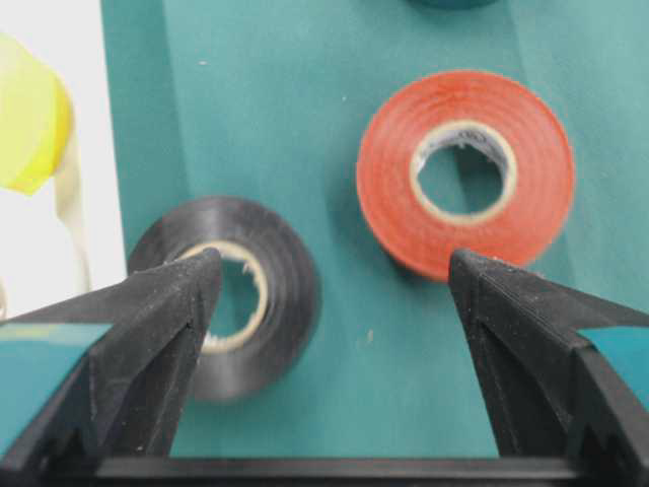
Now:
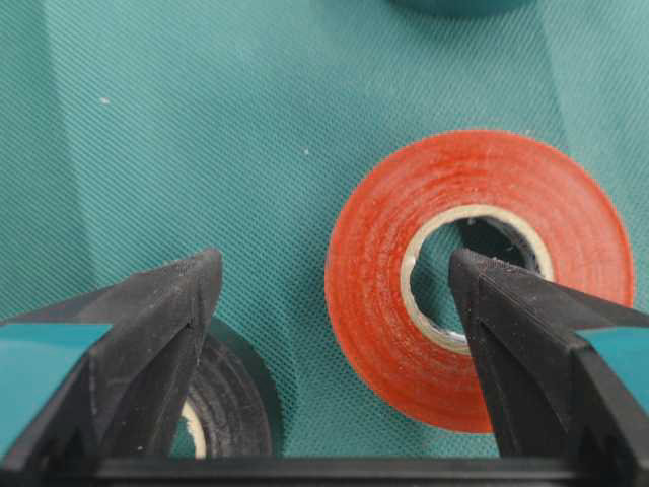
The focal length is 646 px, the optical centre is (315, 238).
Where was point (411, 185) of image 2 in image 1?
[417, 107]
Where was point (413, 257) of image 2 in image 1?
[419, 157]
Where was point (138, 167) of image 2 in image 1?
[223, 109]
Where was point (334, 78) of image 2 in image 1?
[364, 48]
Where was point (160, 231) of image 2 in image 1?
[237, 153]
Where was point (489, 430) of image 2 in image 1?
hidden
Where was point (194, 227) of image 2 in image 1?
[261, 150]
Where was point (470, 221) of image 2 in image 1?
[460, 145]
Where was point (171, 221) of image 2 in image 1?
[246, 146]
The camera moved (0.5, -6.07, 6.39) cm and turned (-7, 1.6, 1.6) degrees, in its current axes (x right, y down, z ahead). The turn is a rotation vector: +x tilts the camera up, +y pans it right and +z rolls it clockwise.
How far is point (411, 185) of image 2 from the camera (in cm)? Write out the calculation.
In image 1: (417, 107)
Lens distortion: small
Corrected for the turn = (417, 107) rotated by (7, -1.6, -1.6) degrees = (397, 20)
Disparity in y = 20 - 185 = -165 px
Pixels from centre = 20 - 238 = -218 px
Depth = (focal length · move down - pixels from centre · move ahead) / disparity = (646 · (-6.07) - (-218) · 6.39) / (-165) = (-3921.22 - (-1393.02)) / (-165) = -2528.2 / (-165) = 15.3 cm
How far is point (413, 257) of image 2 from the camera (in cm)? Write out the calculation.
In image 1: (419, 157)
Lens distortion: small
Corrected for the turn = (419, 157) rotated by (7, -1.6, -1.6) degrees = (399, 73)
Disparity in y = 73 - 257 = -184 px
Pixels from centre = 73 - 238 = -165 px
Depth = (focal length · move down - pixels from centre · move ahead) / disparity = (646 · (-6.07) - (-165) · 6.39) / (-184) = (-3921.22 - (-1054.35)) / (-184) = -2866.87 / (-184) = 15.6 cm
